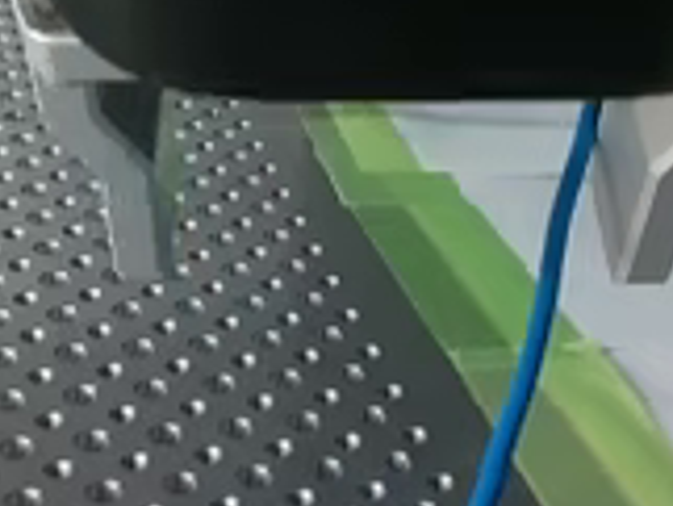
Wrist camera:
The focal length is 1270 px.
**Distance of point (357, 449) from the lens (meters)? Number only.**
0.351

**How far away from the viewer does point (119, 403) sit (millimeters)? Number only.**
354

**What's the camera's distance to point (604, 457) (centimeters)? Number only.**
36.4

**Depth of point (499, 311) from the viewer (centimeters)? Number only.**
42.3

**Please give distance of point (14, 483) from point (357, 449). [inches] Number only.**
3.6

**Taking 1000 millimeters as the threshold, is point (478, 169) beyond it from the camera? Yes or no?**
no

